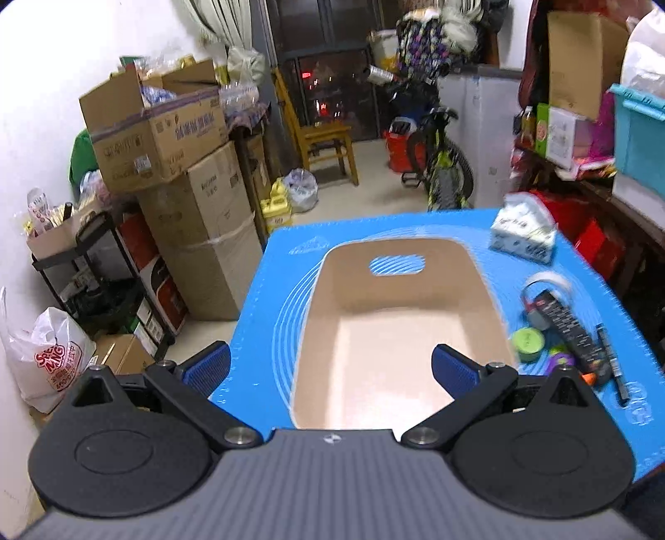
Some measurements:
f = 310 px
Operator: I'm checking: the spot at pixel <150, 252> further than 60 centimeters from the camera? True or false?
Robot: True.
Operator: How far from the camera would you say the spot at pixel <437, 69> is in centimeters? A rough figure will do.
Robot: 123 centimeters.
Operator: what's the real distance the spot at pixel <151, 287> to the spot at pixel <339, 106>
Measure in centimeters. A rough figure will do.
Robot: 272 centimeters.
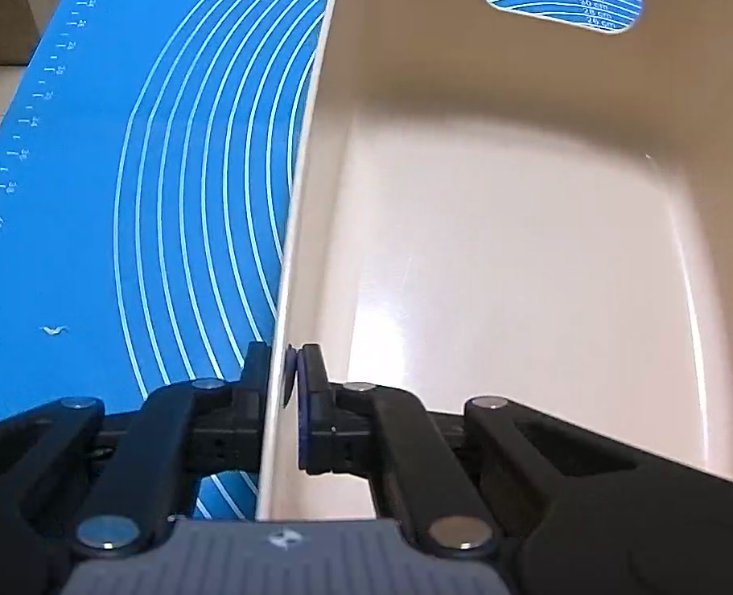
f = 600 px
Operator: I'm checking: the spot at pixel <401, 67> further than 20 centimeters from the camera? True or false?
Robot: True.
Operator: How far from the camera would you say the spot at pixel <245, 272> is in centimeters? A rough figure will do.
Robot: 24 centimeters.
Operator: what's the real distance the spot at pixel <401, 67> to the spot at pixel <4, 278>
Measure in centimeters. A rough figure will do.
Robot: 21 centimeters.
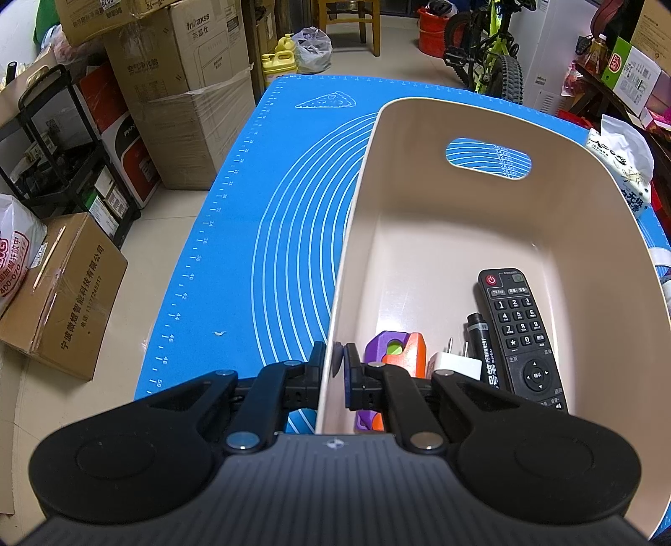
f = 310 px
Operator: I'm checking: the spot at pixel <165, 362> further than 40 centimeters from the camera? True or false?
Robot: False.
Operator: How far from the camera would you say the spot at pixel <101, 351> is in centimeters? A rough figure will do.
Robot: 66 centimeters.
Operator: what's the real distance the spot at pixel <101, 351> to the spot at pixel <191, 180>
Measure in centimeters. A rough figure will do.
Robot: 61 centimeters.
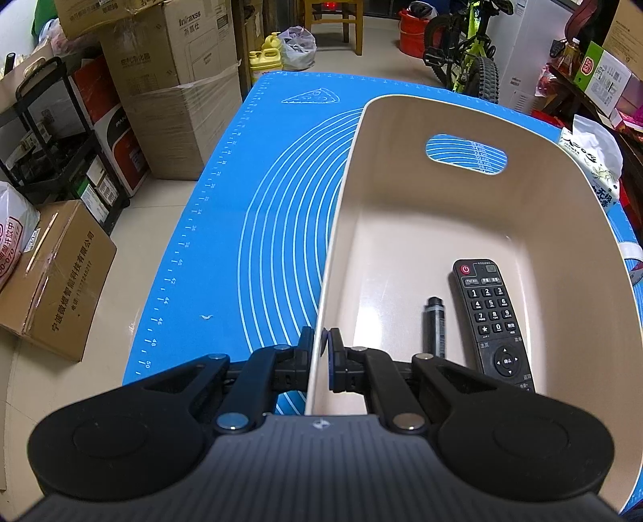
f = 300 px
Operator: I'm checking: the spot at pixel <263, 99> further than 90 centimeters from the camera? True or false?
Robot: False.
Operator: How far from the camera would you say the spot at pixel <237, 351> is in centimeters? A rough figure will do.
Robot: 22 centimeters.
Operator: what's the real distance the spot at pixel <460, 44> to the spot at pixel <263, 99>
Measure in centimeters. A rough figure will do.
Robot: 80 centimeters.
